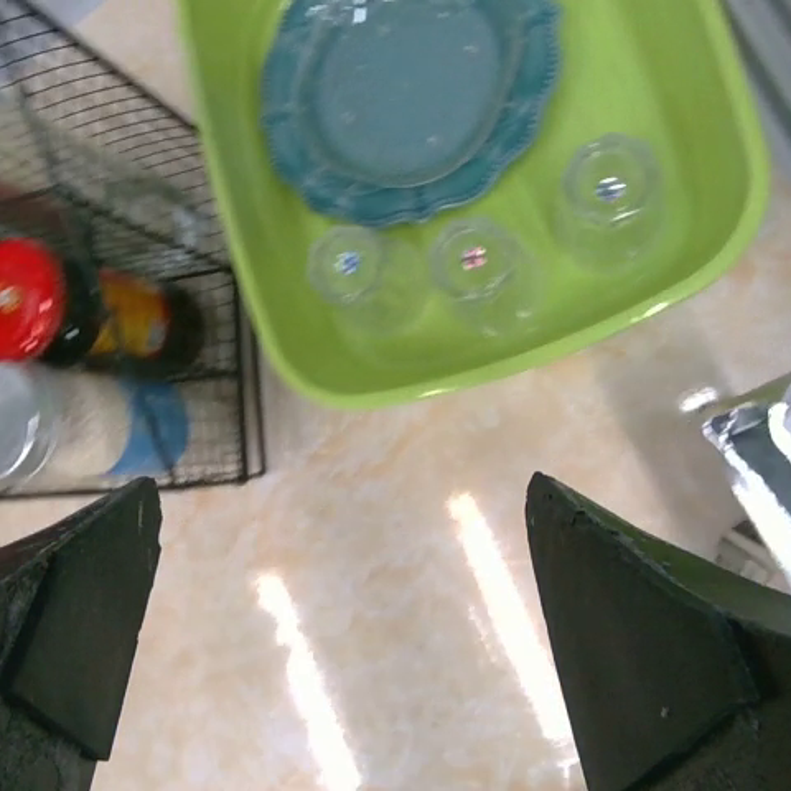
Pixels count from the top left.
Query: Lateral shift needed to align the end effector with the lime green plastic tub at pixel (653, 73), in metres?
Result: 0.176 m to the right
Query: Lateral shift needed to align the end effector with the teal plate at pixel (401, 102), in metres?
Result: 0.031 m to the right
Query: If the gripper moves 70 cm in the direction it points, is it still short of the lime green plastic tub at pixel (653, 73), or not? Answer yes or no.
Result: No
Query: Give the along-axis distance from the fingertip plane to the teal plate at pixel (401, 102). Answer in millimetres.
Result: 347 mm
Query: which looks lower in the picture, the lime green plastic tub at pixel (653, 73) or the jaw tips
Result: The jaw tips
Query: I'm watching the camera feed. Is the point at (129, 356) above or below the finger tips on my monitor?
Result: Above
